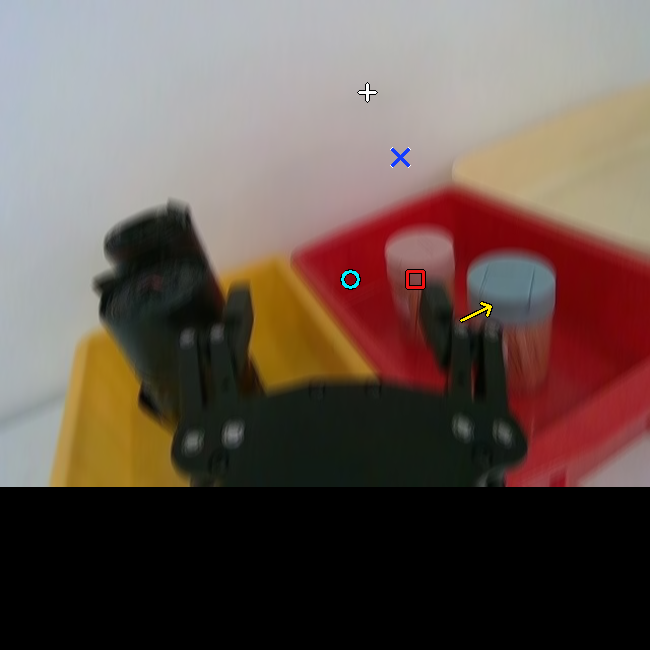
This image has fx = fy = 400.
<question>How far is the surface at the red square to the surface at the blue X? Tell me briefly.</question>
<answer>Roughly 17.4 cm in a straight line.</answer>
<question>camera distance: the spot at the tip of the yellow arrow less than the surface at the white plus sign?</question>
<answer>Yes</answer>
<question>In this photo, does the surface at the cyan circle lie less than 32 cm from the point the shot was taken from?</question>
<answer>No</answer>
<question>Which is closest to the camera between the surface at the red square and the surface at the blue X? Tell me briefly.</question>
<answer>Closer: the surface at the red square</answer>
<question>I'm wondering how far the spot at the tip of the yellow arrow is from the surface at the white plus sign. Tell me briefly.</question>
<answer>~23.5 cm</answer>
